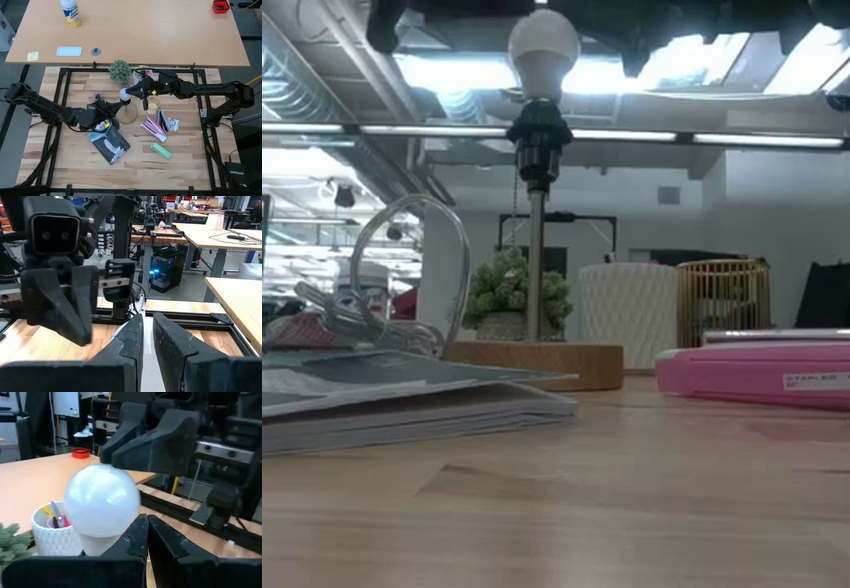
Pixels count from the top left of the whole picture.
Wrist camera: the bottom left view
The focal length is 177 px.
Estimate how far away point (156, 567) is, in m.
0.08
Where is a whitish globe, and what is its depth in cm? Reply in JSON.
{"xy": [101, 500], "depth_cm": 11.9}
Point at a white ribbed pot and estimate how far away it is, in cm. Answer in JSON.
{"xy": [54, 530], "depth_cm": 34.9}
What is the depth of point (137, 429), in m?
0.16
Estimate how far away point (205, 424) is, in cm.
17.7
